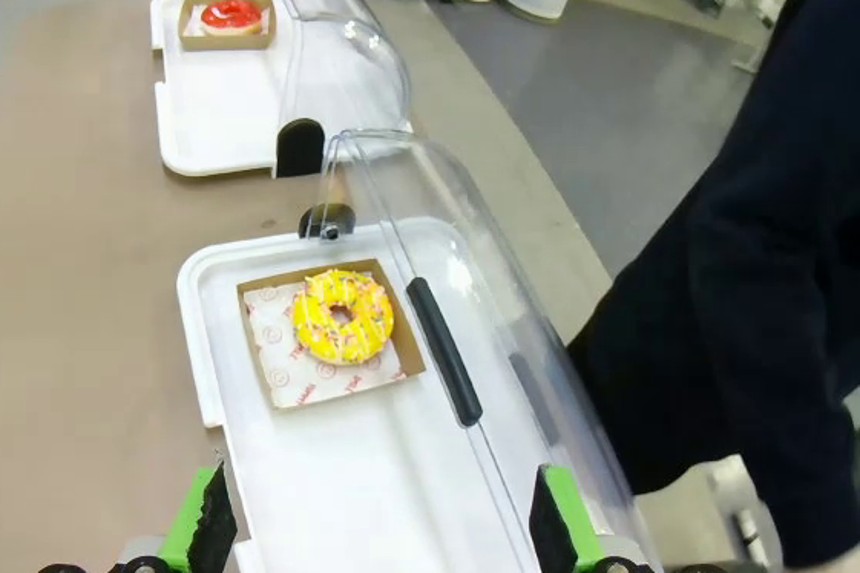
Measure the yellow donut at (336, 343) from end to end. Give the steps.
True span ≈ 9.3 cm
Opposite edges: (292, 317), (393, 317)
Span in pixels = 393 − 292 = 101 px
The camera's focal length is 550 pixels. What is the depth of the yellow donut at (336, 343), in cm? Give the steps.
Distance from the camera = focal length × true span / span in pixels = 550 × 9.3 / 101 = 50.6 cm
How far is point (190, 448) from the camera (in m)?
0.448
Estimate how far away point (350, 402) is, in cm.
49.4
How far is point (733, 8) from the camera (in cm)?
468.5
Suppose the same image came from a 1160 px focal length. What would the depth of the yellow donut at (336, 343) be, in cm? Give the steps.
Distance from the camera = focal length × true span / span in pixels = 1160 × 9.3 / 101 = 106.8 cm
